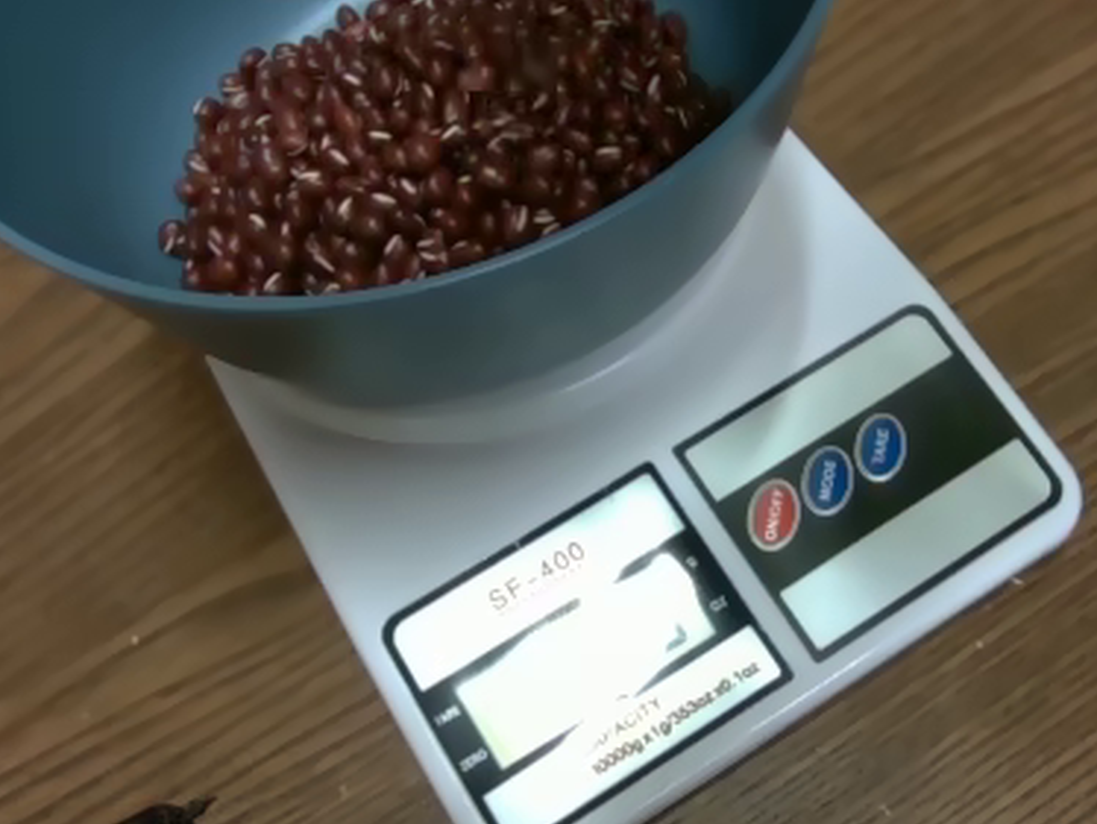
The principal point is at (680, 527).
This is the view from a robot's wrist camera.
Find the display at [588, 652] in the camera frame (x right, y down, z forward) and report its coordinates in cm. (-1.9, 2.6, 19.8)
